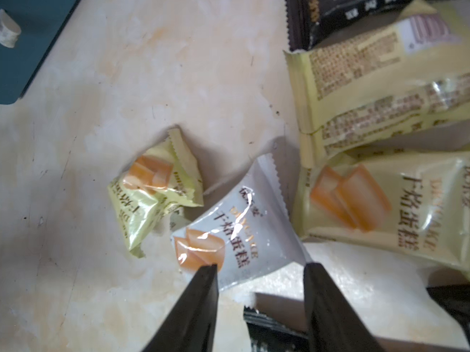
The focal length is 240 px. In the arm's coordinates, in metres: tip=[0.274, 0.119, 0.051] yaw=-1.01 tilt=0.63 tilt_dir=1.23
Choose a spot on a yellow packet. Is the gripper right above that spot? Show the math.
Yellow packet: pixel (409, 77)
Going straight down, the gripper lands at: (281, 256)
Offset right in the image ~ 0.053 m
Offset up in the image ~ 0.073 m
Image right, in the arm's axes = (cos(yaw), sin(yaw)) = (cos(-1.01), sin(-1.01)) = (0.532, -0.847)
Image up, in the arm's axes = (-sin(yaw), cos(yaw)) = (0.847, 0.532)
Move = offset right * image right + offset up * image up = 0.053 * (0.532, -0.847) + 0.073 * (0.847, 0.532) = (0.090, -0.006) m
Goal = tip + move = (0.274, 0.119) + (0.090, -0.006) = (0.364, 0.113) m
Length of the move = sqrt(0.090**2 + (-0.006)**2) = 0.090 m
Lined up (within 0.02 m)? 0.090 >= 0.02, so no
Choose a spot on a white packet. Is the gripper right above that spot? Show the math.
White packet: pixel (241, 237)
Going straight down, the gripper lands at: (281, 256)
Offset right in the image ~ -0.021 m
Offset up in the image ~ 0.006 m
Image right, in the arm's axes = (cos(yaw), sin(yaw)) = (cos(-1.01), sin(-1.01)) = (0.532, -0.847)
Image up, in the arm's axes = (-sin(yaw), cos(yaw)) = (0.847, 0.532)
Move = offset right * image right + offset up * image up = -0.021 * (0.532, -0.847) + 0.006 * (0.847, 0.532) = (-0.006, 0.021) m
Goal = tip + move = (0.274, 0.119) + (-0.006, 0.021) = (0.268, 0.140) m
Length of the move = sqrt((-0.006)**2 + 0.021**2) = 0.022 m
Lined up (within 0.02 m)? 0.022 >= 0.02, so no
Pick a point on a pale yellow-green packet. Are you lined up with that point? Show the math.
Pale yellow-green packet: pixel (414, 202)
Going straight down, the gripper lands at: (281, 256)
Offset right in the image ~ 0.056 m
Offset up in the image ~ 0.030 m
Image right, in the arm's axes = (cos(yaw), sin(yaw)) = (cos(-1.01), sin(-1.01)) = (0.532, -0.847)
Image up, in the arm's axes = (-sin(yaw), cos(yaw)) = (0.847, 0.532)
Move = offset right * image right + offset up * image up = 0.056 * (0.532, -0.847) + 0.030 * (0.847, 0.532) = (0.055, -0.031) m
Goal = tip + move = (0.274, 0.119) + (0.055, -0.031) = (0.329, 0.088) m
Length of the move = sqrt(0.055**2 + (-0.031)**2) = 0.063 m
Lined up (within 0.02 m)? 0.063 >= 0.02, so no
